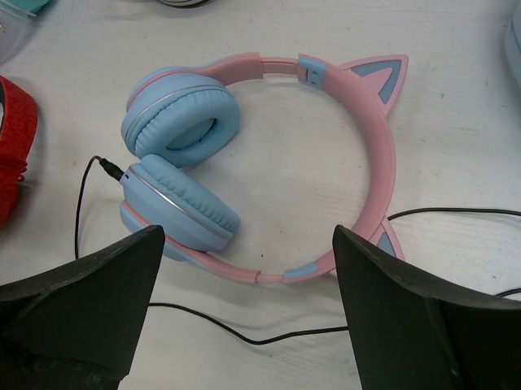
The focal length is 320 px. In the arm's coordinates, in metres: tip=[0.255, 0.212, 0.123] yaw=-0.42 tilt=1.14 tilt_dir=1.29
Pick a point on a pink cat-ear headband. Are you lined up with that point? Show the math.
Pink cat-ear headband: at (181, 118)
Spot straight below the gripper: (292, 251)
Gap right in the picture: about -0.059 m
Gap up in the picture: about 0.085 m
Picture right, in the arm's axes = (cos(yaw), sin(yaw)) = (cos(-0.42), sin(-0.42)) = (0.913, -0.408)
Picture up, in the arm's axes = (-sin(yaw), cos(yaw)) = (0.408, 0.913)
Move = gap right * picture right + gap up * picture up = -0.059 * (0.913, -0.408) + 0.085 * (0.408, 0.913) = (-0.019, 0.102) m
Target = tip + move = (0.255, 0.212) + (-0.019, 0.102) = (0.236, 0.314) m
Distance to move = sqrt((-0.019)^2 + 0.102^2) = 0.104 m
Lined up (within 0.02 m)? 0.104 >= 0.02, so no
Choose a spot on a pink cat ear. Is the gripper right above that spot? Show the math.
Pink cat ear: at (383, 73)
Spot straight below the gripper: (292, 251)
Gap right in the picture: about 0.075 m
Gap up in the picture: about 0.128 m
Picture right, in the arm's axes = (cos(yaw), sin(yaw)) = (cos(-0.42), sin(-0.42)) = (0.913, -0.408)
Picture up, in the arm's axes = (-sin(yaw), cos(yaw)) = (0.408, 0.913)
Move = gap right * picture right + gap up * picture up = 0.075 * (0.913, -0.408) + 0.128 * (0.408, 0.913) = (0.121, 0.086) m
Target = tip + move = (0.255, 0.212) + (0.121, 0.086) = (0.376, 0.298) m
Distance to move = sqrt(0.121^2 + 0.086^2) = 0.148 m
Lined up (within 0.02 m)? 0.148 >= 0.02, so no
